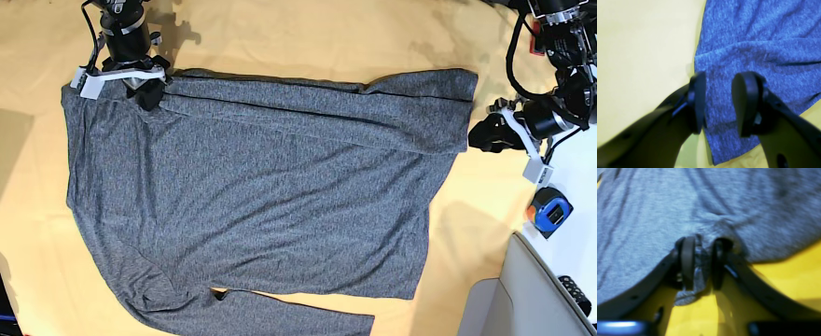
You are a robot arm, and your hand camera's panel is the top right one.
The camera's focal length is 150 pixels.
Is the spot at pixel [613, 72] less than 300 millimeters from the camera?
Yes.
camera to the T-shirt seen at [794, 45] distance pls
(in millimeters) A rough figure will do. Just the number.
239
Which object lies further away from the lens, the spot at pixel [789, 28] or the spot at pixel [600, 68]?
spot at pixel [789, 28]
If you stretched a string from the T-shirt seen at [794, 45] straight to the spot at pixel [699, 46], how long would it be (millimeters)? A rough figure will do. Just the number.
166
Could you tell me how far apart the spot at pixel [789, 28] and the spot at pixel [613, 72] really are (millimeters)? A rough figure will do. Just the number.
268
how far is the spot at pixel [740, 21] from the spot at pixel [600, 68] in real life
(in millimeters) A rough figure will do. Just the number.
176
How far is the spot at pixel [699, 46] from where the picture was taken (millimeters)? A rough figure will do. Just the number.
191
